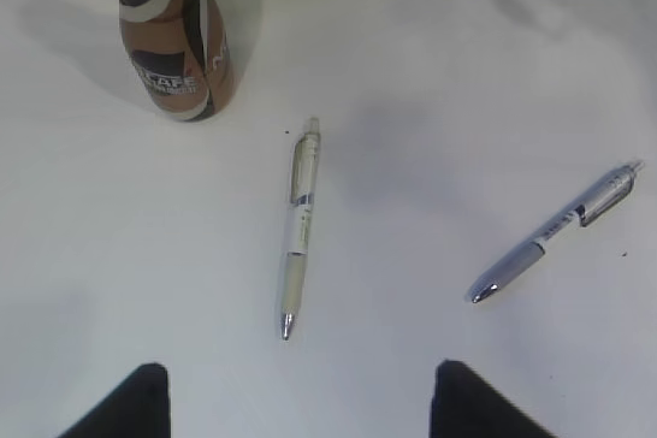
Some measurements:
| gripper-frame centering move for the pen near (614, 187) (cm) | 20.5 to the right and 2.8 down |
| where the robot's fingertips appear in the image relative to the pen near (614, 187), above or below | below |
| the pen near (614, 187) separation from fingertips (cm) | 34.2 |
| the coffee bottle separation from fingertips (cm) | 23.9 |
